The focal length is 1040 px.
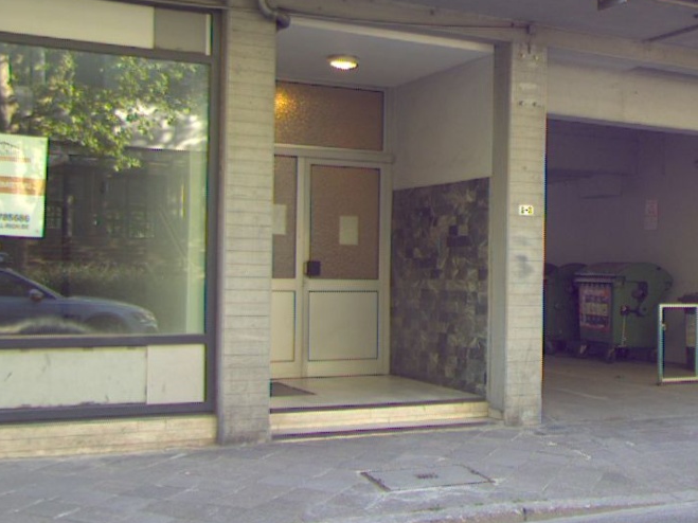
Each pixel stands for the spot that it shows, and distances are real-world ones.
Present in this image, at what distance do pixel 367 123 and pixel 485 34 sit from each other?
259cm

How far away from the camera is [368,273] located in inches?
455

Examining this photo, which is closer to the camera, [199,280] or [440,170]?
[199,280]

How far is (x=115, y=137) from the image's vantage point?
39.9 ft

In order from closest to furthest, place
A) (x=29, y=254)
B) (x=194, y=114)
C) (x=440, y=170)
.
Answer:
(x=194, y=114) < (x=440, y=170) < (x=29, y=254)

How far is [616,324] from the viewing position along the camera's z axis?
48.6 feet

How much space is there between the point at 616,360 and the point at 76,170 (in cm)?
798

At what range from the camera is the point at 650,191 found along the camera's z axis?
15670mm

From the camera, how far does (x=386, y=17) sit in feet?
29.4

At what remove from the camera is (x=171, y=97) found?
30.7 feet

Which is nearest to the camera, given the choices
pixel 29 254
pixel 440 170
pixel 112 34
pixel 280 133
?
pixel 112 34

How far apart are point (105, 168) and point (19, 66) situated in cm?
361

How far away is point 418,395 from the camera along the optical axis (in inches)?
366

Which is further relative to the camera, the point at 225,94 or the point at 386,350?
the point at 386,350

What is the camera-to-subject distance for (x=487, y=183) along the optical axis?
9.54 meters

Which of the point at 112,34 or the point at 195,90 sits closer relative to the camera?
the point at 112,34

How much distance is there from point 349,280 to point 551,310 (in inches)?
228

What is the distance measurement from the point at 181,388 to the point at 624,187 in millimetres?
9995

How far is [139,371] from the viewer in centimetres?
825

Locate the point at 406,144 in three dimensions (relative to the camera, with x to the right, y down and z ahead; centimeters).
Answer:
(63, -120, 1119)

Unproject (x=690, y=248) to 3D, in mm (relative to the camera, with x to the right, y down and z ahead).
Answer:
(5023, -189, 14808)

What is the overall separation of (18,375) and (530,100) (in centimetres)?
479

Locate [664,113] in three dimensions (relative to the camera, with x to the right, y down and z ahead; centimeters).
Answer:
(333, -151, 1066)
